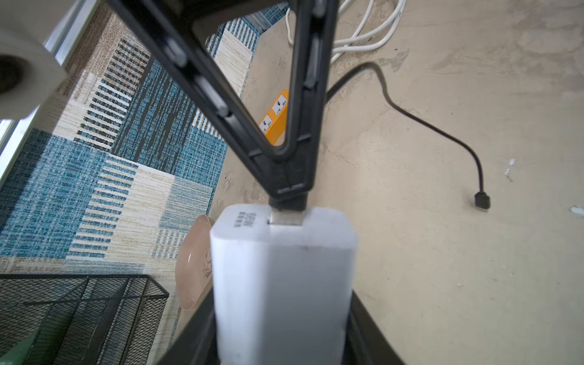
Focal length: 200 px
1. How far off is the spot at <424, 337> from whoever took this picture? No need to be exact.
19 cm
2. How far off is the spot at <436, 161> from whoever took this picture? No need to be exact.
23 cm
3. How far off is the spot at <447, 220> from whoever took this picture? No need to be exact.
20 cm
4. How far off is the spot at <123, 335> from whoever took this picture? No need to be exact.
46 cm
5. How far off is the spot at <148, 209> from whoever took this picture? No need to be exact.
50 cm
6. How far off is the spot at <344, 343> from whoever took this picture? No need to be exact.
6 cm
